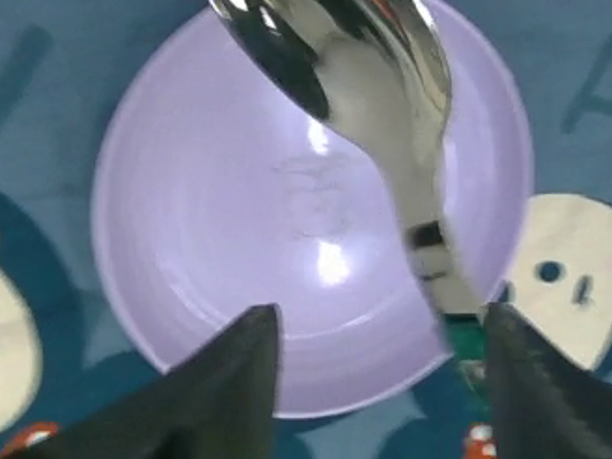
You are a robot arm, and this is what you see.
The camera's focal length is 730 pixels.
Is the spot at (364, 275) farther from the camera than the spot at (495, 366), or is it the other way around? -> It's the spot at (364, 275).
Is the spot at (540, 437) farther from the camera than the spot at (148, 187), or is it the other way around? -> It's the spot at (148, 187).
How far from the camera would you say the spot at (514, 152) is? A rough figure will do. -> About 34 cm from the camera.
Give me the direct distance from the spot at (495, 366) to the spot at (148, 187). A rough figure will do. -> About 21 cm.
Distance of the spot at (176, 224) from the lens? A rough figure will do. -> It's roughly 32 cm from the lens.
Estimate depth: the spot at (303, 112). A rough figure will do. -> 32 cm or so.
